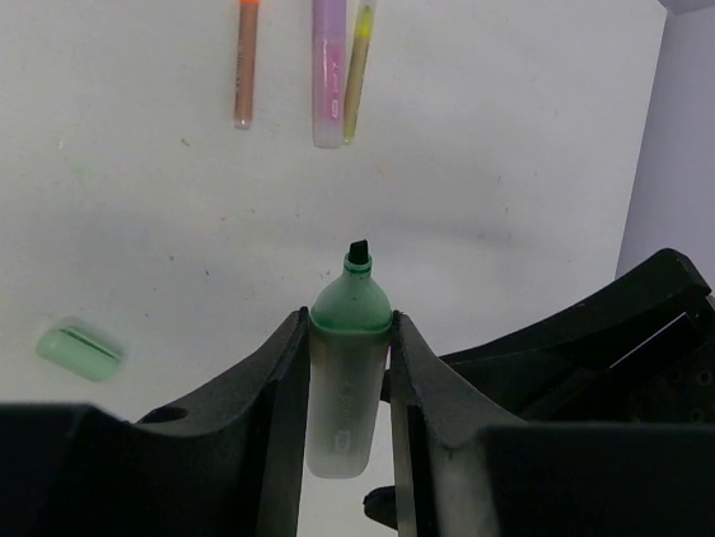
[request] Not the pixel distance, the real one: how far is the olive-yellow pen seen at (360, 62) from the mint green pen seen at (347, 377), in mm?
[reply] About 303mm.
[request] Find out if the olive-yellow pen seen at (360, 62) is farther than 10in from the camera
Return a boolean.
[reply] True
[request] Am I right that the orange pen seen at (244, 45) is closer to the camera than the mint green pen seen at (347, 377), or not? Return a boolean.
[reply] False
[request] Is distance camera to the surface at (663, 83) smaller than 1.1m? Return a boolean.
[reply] True
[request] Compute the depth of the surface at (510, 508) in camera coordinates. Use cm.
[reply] About 3.4cm.
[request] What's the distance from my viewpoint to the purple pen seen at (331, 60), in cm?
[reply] About 35.9cm.
